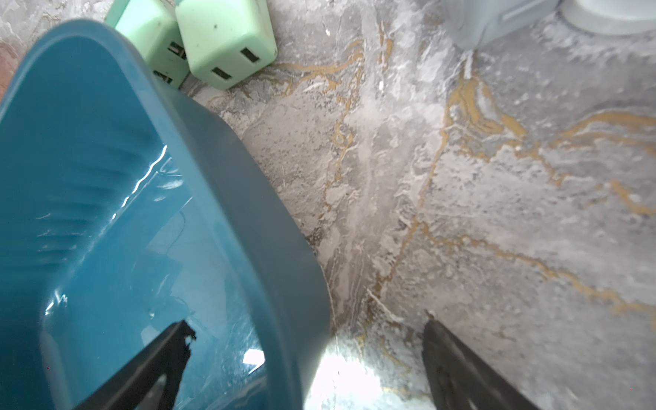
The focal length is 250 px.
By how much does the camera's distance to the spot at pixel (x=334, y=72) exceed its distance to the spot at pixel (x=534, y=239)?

0.9 in.

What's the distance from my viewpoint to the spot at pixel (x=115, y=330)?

6.3 in.

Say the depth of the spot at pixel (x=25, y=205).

5.0 in.

